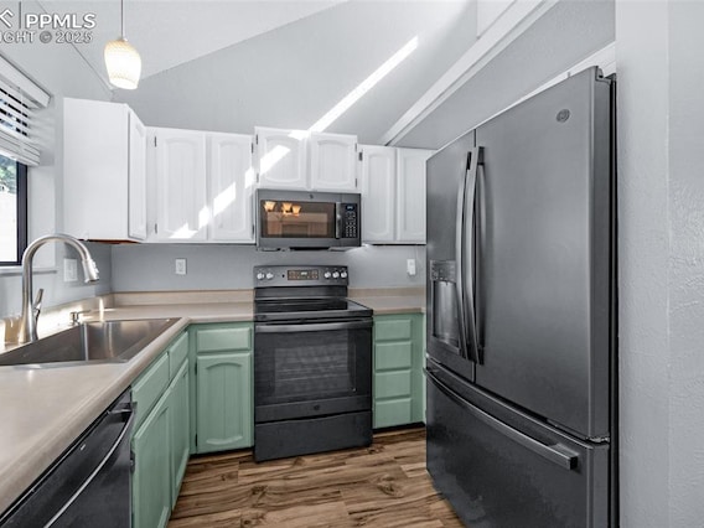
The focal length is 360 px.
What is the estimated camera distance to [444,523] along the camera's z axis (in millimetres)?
1655

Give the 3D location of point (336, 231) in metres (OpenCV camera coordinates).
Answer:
(-0.11, -0.23, 2.51)

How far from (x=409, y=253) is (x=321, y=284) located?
874 mm

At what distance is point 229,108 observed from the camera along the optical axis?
107 inches

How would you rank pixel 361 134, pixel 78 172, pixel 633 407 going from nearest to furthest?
pixel 633 407
pixel 78 172
pixel 361 134

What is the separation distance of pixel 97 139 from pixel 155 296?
3.78ft

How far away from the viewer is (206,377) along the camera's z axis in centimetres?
206

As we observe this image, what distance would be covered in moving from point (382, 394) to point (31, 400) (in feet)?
6.48

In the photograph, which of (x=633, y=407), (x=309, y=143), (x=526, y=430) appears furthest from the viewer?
(x=309, y=143)

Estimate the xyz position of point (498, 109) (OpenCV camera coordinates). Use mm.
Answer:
(912, -963, 2287)

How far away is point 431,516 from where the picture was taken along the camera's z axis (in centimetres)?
170

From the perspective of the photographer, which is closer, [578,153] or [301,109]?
[578,153]

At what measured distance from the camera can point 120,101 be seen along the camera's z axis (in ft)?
8.45

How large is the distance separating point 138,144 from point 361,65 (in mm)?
1769

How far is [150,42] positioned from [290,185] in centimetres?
128

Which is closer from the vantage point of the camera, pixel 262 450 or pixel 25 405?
pixel 25 405

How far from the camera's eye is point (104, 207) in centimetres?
188

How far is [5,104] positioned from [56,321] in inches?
39.8

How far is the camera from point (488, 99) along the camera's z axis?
2123mm

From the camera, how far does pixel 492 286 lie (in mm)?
1364

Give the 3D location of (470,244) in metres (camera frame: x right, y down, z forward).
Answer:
(0.46, -0.08, 1.42)

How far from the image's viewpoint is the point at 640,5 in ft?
3.45

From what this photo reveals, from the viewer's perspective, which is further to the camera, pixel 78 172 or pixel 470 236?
pixel 78 172
